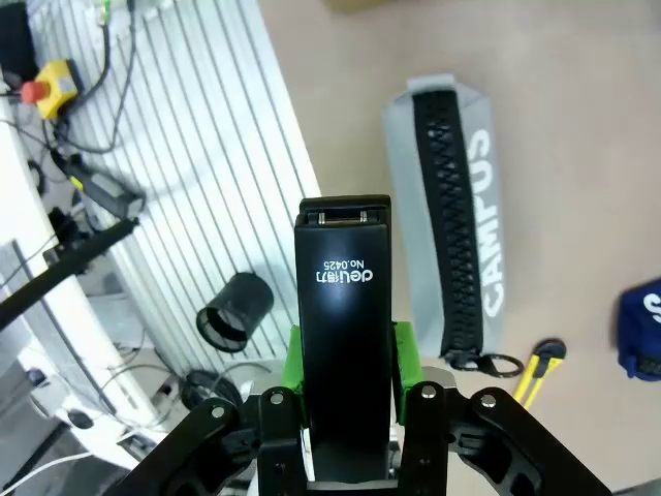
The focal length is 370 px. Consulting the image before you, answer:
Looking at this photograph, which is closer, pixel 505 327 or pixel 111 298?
pixel 505 327

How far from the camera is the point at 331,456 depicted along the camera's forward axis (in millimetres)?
114

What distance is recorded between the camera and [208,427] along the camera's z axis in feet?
0.307

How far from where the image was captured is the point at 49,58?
1.585 feet

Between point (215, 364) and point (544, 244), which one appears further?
point (215, 364)

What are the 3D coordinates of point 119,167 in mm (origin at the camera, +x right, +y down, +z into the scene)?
(-348, -146, 544)

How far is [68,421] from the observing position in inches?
32.63

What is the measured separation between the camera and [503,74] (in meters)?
0.245

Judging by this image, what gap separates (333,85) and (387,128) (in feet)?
0.271

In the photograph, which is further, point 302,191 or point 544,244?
point 302,191

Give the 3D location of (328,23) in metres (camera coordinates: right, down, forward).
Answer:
(-0.001, -0.185, 0.261)

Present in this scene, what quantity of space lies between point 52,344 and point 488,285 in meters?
0.866

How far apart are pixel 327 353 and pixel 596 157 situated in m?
0.285

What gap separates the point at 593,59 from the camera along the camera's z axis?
0.216 metres

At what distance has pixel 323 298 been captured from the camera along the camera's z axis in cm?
10.5

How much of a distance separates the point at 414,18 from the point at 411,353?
25.2 cm

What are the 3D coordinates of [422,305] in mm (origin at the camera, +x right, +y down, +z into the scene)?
(67, 35, 267)

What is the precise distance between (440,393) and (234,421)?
5.9 cm

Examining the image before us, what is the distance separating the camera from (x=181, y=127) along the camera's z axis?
488mm

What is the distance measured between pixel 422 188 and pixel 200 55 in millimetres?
382

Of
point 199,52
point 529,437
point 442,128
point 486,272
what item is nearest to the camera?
point 529,437

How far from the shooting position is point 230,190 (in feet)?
1.688

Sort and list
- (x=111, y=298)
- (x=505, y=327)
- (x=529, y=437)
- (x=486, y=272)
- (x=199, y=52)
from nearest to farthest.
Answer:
(x=529, y=437), (x=486, y=272), (x=505, y=327), (x=199, y=52), (x=111, y=298)
